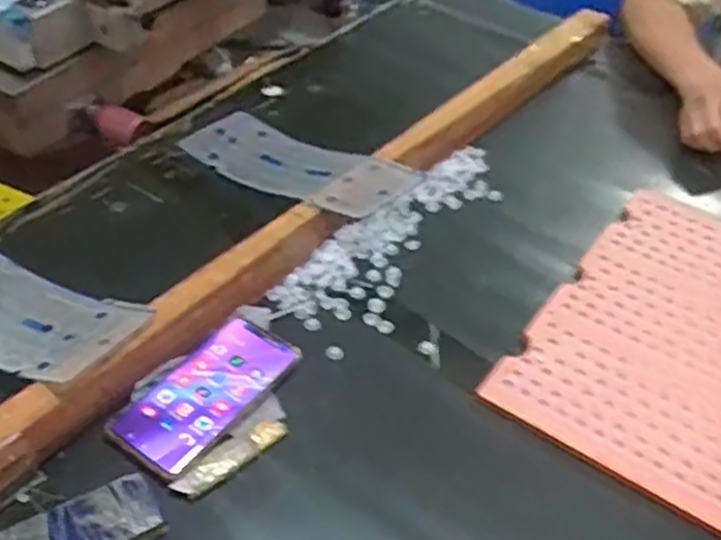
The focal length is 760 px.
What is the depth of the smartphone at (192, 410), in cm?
63.7
